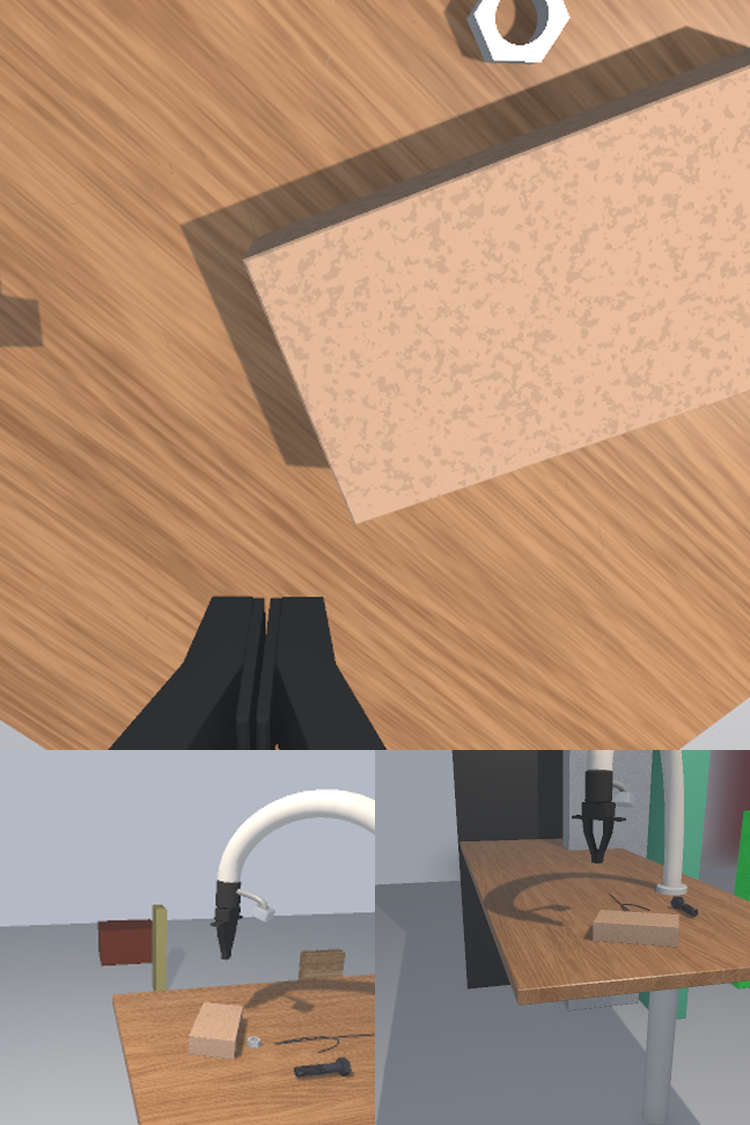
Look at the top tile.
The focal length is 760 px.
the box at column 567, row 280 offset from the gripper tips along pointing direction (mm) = 117
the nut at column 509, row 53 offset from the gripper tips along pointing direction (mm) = 147
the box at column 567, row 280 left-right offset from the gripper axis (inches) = right: 3.3
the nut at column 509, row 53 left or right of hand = right
